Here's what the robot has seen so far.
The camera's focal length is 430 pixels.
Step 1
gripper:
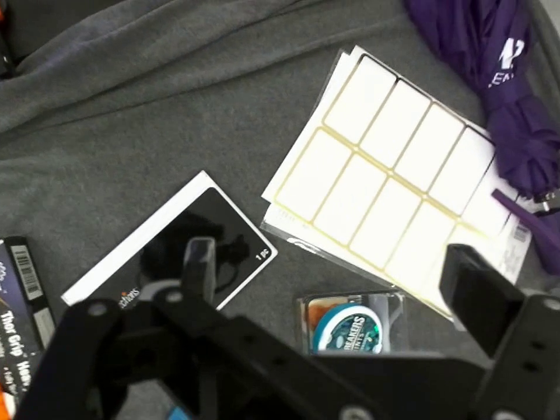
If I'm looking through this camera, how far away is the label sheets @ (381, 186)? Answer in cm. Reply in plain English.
About 51.3 centimeters.
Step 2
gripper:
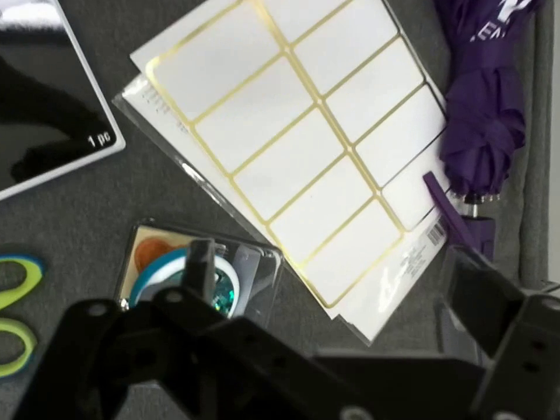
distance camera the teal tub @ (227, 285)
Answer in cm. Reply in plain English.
Roughly 29.6 centimeters.
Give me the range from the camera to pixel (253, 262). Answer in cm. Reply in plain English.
Maybe 35.0 centimeters.
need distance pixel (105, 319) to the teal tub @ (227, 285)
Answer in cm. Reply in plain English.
Approximately 19.7 centimeters.
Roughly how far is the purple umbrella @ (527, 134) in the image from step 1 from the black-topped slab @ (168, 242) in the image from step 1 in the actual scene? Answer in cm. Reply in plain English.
approx 41.8 centimeters
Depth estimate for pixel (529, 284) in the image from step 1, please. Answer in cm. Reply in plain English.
54.7 centimeters from the camera.
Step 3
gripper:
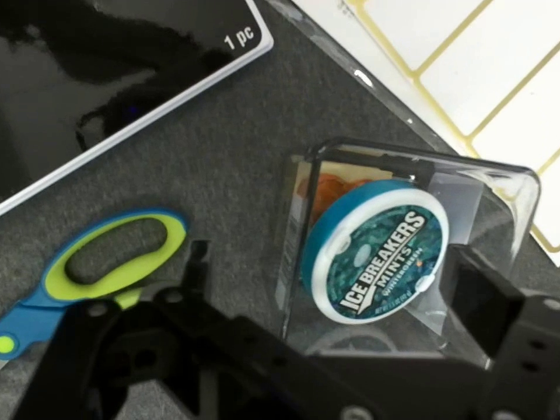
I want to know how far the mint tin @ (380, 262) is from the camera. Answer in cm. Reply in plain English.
21.2 centimeters from the camera.
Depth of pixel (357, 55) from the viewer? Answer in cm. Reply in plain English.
About 23.6 centimeters.
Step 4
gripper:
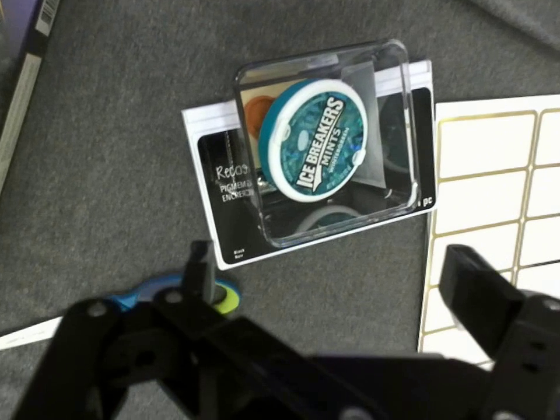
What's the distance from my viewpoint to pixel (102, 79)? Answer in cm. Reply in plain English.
Close to 27.9 centimeters.
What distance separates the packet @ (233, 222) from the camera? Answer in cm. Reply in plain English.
32.3 centimeters.
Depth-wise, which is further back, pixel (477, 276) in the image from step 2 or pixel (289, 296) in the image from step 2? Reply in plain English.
Pixel (289, 296) in the image from step 2 sits farther back.
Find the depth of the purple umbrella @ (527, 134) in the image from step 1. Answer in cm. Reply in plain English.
The depth is 50.2 centimeters.
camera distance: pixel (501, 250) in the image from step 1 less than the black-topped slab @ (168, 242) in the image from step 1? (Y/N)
N
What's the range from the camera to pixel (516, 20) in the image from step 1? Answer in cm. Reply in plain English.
Estimated at 48.7 centimeters.
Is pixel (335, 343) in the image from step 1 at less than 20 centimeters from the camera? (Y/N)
N
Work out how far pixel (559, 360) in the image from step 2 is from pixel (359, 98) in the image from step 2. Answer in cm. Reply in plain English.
Close to 31.8 centimeters.
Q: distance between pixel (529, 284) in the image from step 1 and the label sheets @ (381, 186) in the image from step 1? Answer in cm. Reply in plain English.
approx 22.5 centimeters
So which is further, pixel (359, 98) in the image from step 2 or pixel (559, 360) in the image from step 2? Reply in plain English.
The farther one is pixel (359, 98) in the image from step 2.
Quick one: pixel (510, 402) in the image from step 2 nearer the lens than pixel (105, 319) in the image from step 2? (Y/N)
Y
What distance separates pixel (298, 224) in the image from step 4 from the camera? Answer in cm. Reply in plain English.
I'd estimate 33.5 centimeters.
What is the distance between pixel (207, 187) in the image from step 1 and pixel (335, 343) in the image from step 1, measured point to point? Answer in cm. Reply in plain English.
Estimated: 21.0 centimeters.
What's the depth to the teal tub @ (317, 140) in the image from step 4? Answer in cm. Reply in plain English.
Around 27.5 centimeters.
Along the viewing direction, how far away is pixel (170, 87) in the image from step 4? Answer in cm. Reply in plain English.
29.4 centimeters, roughly.
